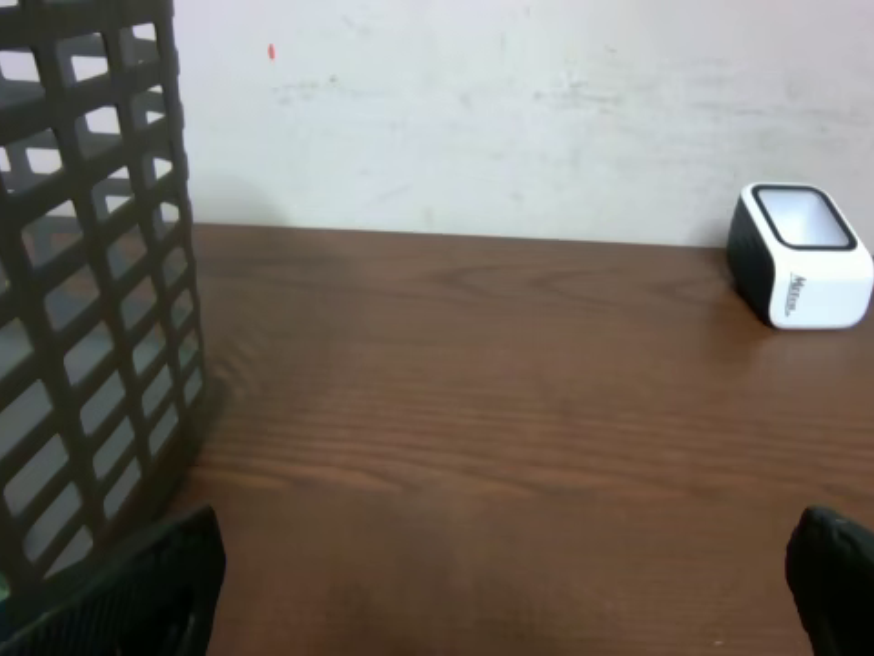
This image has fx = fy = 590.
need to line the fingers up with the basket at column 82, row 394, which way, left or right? left
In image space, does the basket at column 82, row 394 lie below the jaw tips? no
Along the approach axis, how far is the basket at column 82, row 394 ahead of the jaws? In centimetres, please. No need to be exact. 11 cm
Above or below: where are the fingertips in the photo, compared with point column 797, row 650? above
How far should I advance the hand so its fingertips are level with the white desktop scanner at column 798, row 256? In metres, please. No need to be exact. 0.37 m
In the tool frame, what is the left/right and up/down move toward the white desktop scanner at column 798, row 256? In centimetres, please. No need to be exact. right by 23 cm, down by 8 cm
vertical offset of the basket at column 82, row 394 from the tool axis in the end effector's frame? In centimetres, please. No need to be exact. down by 4 cm
